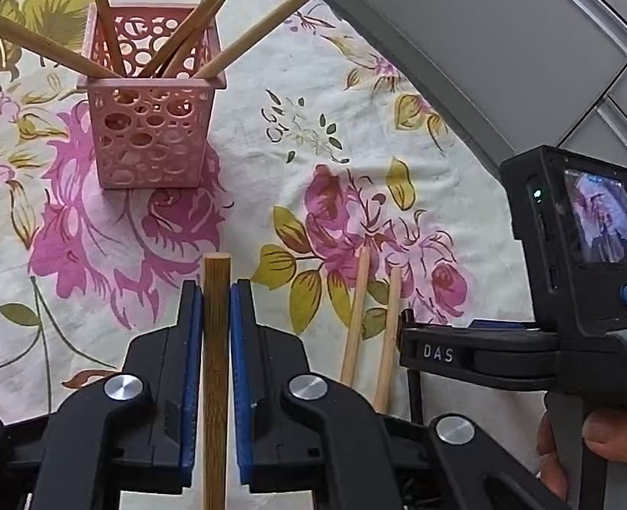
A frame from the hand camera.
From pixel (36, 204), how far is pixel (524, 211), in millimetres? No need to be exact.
282 mm

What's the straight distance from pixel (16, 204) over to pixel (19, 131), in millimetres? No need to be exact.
64 mm

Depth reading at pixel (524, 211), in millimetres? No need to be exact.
191 mm

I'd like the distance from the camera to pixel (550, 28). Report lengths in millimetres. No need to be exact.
631 mm

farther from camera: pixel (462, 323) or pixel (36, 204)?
pixel (462, 323)

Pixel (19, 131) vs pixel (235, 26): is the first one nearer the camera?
yes

